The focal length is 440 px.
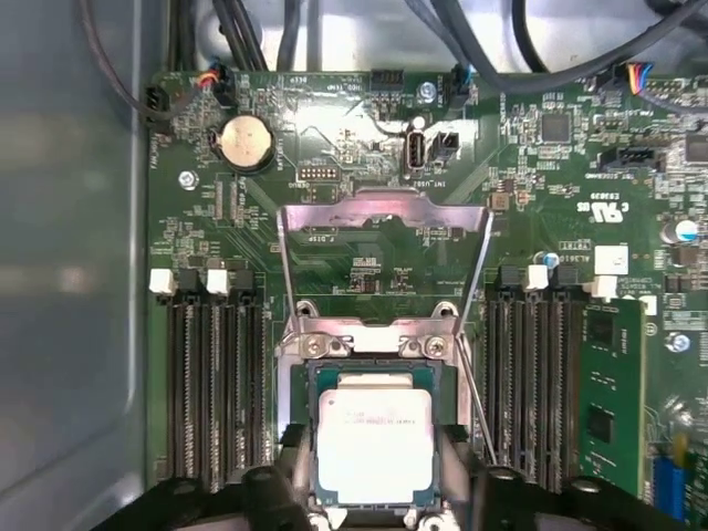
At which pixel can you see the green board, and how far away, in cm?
(553, 221), 17.4 cm

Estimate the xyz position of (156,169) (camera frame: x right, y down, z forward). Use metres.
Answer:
(-0.078, -0.040, 0.174)

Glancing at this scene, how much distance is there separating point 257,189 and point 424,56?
0.092 meters

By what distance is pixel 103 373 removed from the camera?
14.9 centimetres

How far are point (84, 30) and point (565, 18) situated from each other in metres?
0.187

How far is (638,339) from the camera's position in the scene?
14.0 cm

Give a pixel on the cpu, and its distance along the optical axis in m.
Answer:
(375, 448), 0.164 m

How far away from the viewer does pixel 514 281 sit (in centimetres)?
15.5

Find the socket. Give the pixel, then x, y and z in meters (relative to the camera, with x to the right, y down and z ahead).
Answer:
(376,352), at (0.010, 0.032, 0.171)

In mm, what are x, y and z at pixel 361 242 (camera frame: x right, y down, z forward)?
(4, -11, 174)

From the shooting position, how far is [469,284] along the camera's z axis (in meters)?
0.173

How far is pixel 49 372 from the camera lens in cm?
12.2

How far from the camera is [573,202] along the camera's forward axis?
174 millimetres

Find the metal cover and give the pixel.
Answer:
(382, 201)

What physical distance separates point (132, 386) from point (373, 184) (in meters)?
0.122

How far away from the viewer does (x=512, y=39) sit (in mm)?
187

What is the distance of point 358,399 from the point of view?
6.47 inches

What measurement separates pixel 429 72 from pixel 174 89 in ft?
0.335
